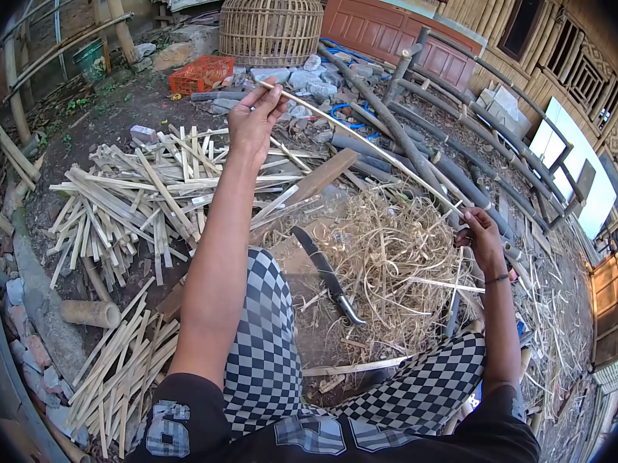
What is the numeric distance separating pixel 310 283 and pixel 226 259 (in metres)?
0.482

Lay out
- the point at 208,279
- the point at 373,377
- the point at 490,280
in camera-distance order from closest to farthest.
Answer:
the point at 208,279 < the point at 490,280 < the point at 373,377

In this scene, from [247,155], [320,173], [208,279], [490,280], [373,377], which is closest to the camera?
[208,279]

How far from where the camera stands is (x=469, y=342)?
351 millimetres

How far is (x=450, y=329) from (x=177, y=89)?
200.6 centimetres

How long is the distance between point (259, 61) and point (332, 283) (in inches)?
61.26

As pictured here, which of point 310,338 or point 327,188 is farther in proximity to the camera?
point 327,188

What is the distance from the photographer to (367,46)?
2.028 m

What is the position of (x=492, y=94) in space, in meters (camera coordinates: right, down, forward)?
(2.158, -1.597, 1.806)

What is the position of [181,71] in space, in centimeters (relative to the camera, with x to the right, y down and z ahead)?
(-83.0, -104.0, 111.6)

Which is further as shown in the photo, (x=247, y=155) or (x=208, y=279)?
(x=247, y=155)

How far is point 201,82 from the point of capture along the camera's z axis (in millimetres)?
1091

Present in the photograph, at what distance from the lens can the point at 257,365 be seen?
0.332 m

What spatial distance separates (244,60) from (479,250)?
5.880ft

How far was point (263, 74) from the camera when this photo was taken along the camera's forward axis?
137.6 centimetres

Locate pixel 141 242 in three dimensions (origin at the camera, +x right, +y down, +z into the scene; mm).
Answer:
(-602, 42, 699)

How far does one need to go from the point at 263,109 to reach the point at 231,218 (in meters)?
0.165

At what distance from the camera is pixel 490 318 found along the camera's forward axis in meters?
0.341

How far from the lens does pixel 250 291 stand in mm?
343

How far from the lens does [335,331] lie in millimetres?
678

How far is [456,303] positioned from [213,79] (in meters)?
1.800

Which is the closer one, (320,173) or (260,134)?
(260,134)

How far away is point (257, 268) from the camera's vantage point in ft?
1.165
